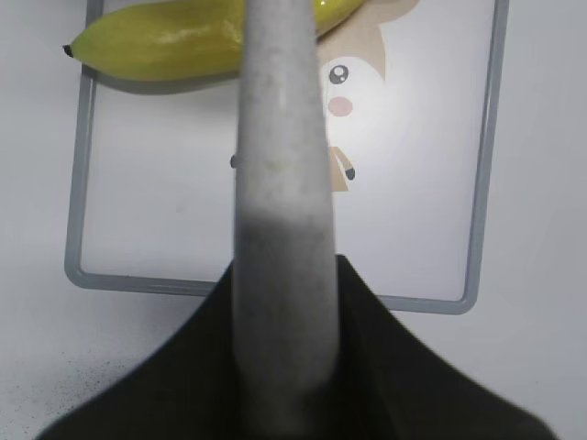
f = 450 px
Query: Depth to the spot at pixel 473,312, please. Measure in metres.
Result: roughly 0.250 metres
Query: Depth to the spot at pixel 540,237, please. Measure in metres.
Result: roughly 0.251 metres
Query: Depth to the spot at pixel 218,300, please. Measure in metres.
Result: roughly 0.095 metres
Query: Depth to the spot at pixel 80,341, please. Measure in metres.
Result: roughly 0.242 metres
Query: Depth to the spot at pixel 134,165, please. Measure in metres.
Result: roughly 0.235 metres
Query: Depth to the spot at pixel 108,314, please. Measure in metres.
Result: roughly 0.243 metres
